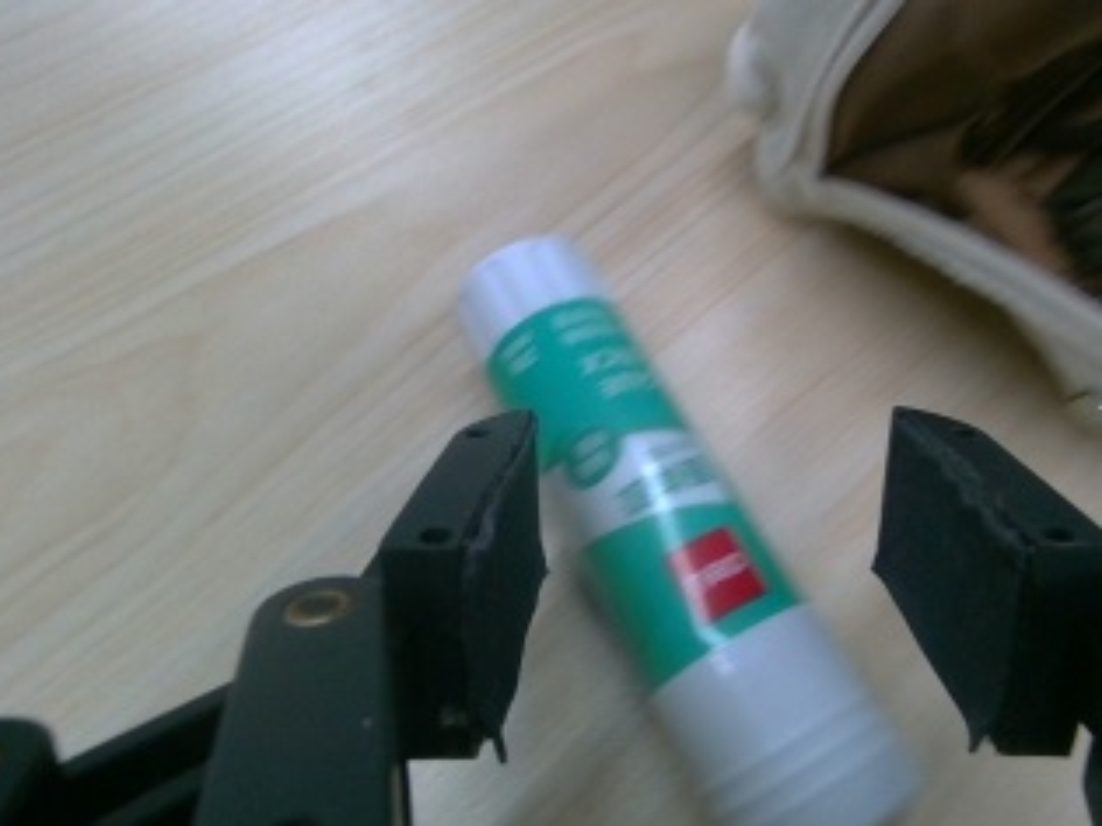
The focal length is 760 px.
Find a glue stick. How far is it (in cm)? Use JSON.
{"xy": [771, 715], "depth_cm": 9.8}
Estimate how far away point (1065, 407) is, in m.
0.14
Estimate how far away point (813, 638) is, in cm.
10.6
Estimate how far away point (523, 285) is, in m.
0.12
